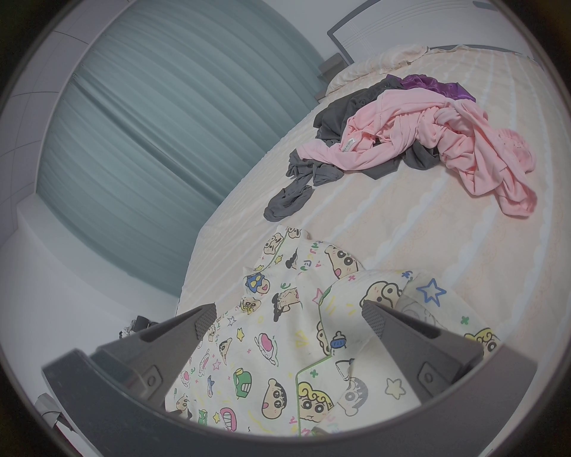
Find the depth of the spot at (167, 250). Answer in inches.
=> Around 59 inches.
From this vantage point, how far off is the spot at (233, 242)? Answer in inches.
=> Around 20 inches.
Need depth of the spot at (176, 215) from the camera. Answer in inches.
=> Around 54 inches.
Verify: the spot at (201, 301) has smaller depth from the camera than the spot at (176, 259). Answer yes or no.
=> Yes.
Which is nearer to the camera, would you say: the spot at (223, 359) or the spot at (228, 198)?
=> The spot at (223, 359).
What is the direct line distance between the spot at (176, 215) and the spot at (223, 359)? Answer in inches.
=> Around 61 inches.
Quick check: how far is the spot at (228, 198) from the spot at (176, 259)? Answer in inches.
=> Around 47 inches.
